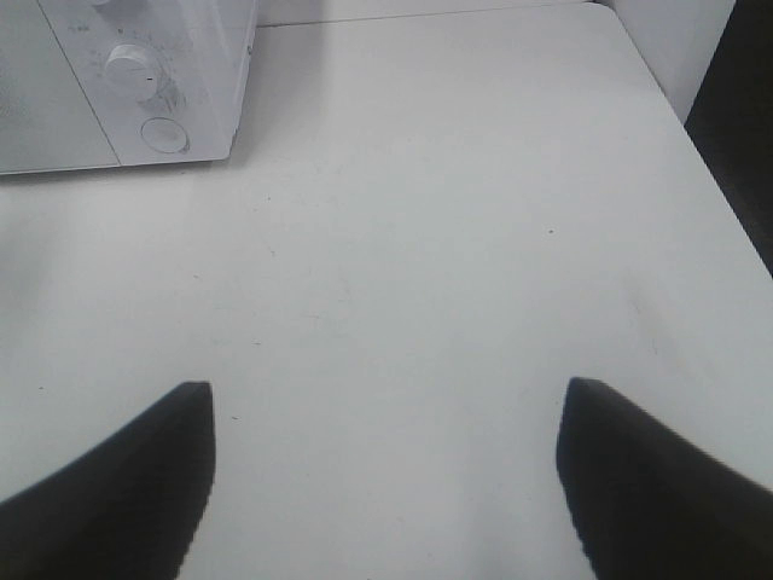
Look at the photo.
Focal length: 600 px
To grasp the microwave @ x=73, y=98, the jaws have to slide left.
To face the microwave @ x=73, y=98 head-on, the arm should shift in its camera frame up.
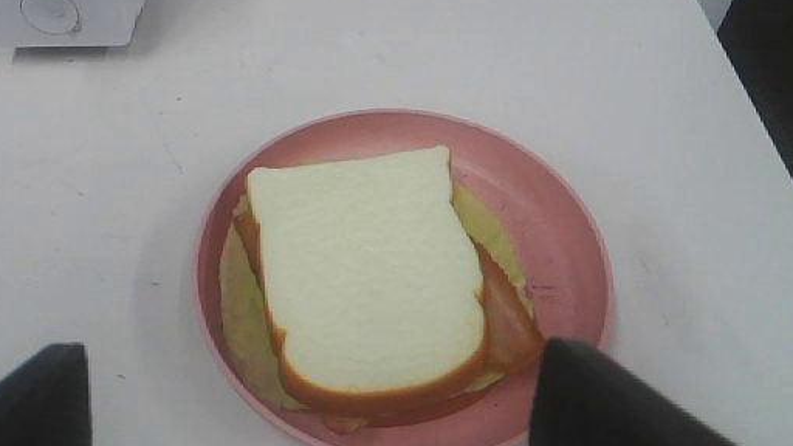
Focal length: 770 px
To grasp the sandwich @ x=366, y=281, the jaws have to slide right.
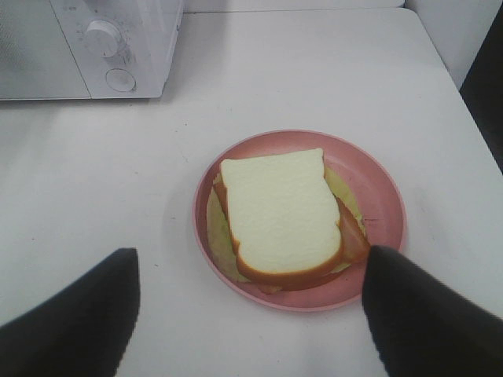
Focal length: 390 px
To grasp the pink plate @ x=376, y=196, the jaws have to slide right.
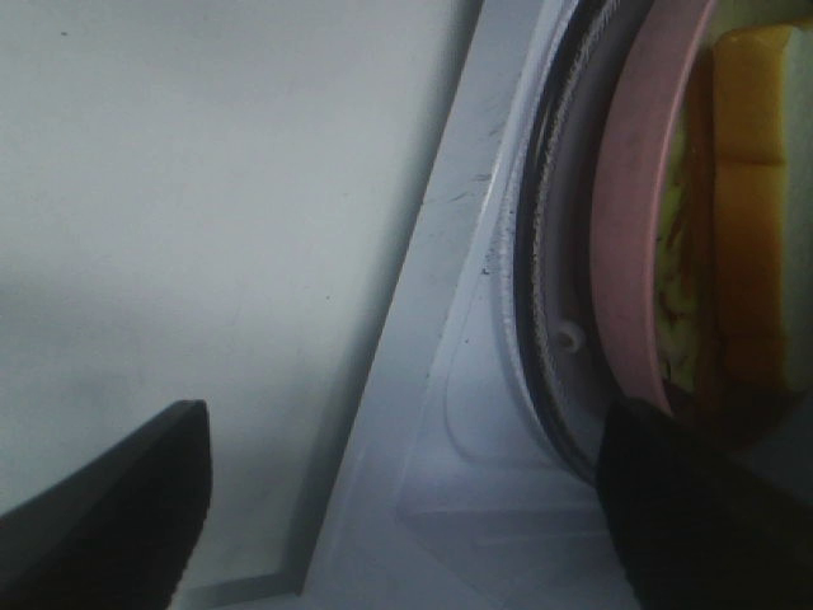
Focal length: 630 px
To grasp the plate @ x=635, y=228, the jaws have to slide right.
